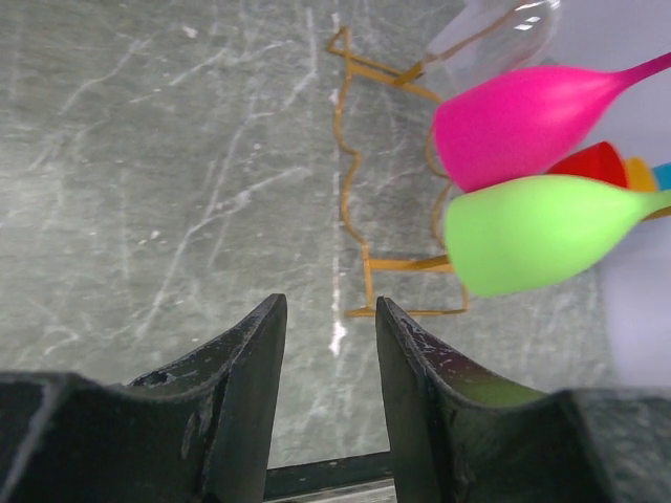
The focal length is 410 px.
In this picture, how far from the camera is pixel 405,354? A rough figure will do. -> The photo places pixel 405,354 at a depth of 0.09 m.
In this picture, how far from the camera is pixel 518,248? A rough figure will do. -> The photo places pixel 518,248 at a depth of 0.27 m.
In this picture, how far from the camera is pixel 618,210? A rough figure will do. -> The photo places pixel 618,210 at a depth of 0.24 m.
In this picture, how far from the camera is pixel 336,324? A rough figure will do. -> The photo places pixel 336,324 at a depth of 0.45 m.
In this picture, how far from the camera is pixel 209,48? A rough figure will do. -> The photo places pixel 209,48 at a depth of 0.43 m.
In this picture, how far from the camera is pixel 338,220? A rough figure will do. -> The photo places pixel 338,220 at a depth of 0.48 m.
